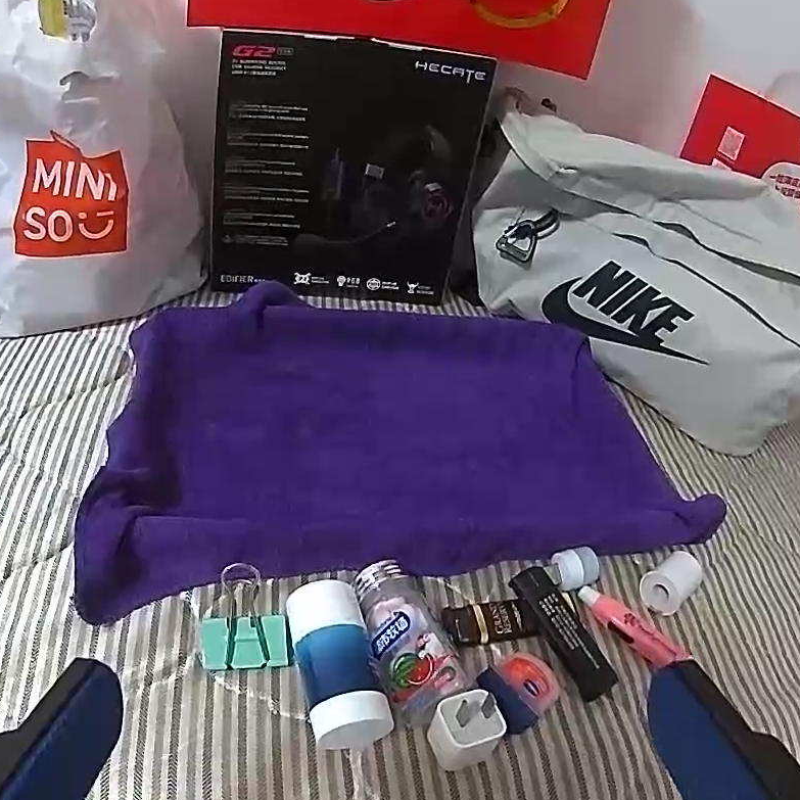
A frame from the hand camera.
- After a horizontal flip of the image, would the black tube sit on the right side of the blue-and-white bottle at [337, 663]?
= no
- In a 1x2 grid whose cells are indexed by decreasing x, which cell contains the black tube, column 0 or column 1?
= column 0
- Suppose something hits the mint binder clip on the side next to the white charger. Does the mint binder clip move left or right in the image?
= left
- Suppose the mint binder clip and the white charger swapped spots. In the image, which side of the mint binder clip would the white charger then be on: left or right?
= left
